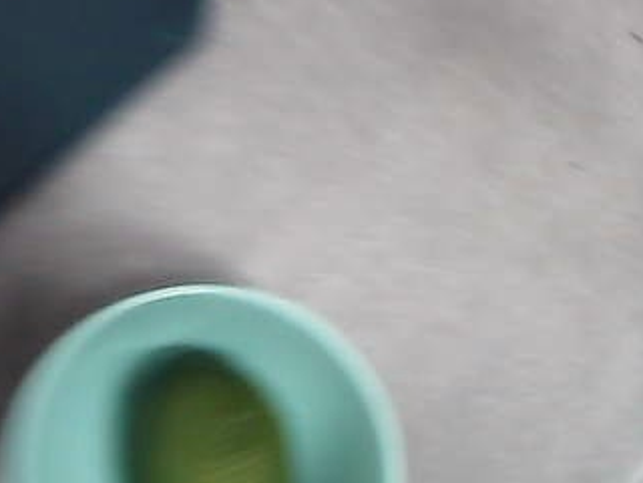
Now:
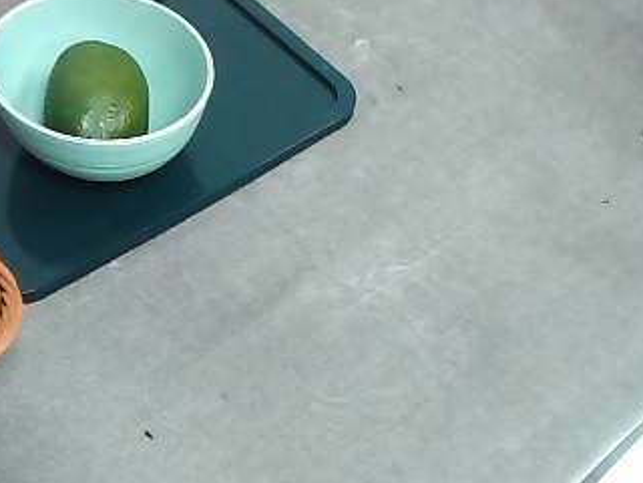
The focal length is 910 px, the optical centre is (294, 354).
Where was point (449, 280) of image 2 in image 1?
[349, 331]
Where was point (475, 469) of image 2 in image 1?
out of view
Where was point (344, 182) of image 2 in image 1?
[194, 164]
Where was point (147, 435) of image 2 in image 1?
out of view
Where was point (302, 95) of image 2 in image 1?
out of view
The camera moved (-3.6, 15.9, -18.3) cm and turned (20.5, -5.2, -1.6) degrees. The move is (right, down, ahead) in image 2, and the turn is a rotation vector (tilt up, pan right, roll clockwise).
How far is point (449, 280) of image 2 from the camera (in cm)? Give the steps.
In image 1: (349, 331)
Lens distortion: small
With the camera's turn undone = (349, 331) rotated by (-20.5, 5.2, 1.6) degrees = (435, 673)
Disparity in y = 673 - 280 = 393 px
Pixels from centre = 673 - 354 = 319 px
Depth = (focal length · move down - pixels from centre · move ahead) / disparity = (910 · 15.9 - 319 · (-18.3)) / 393 = (14469 - (-5837.7)) / 393 = 20306.7 / 393 = 51.7 cm
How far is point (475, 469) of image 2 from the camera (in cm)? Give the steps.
In image 1: out of view, so can't triangulate
Depth by eye ≈ 45.3 cm
